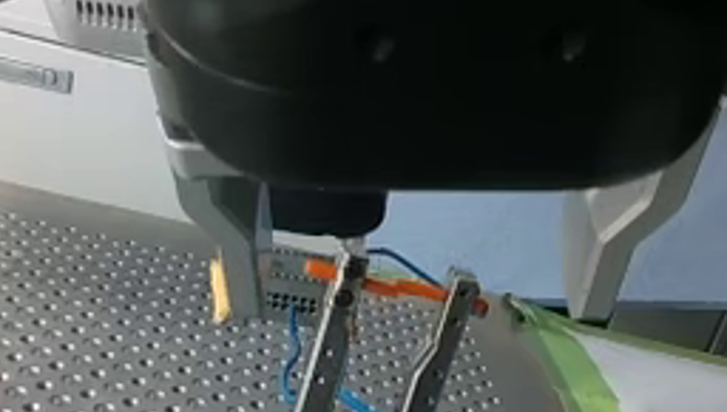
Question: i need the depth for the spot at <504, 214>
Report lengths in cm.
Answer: Close to 80.0 cm.

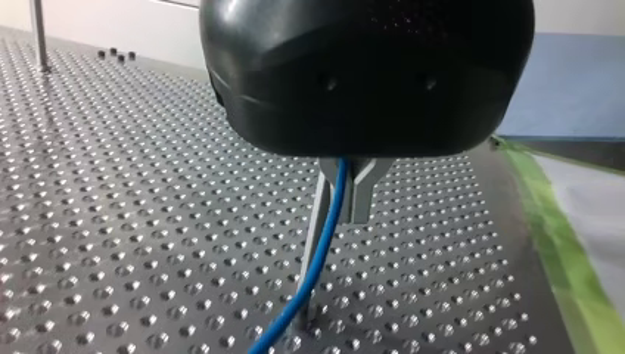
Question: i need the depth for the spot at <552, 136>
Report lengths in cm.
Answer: Close to 62.1 cm.

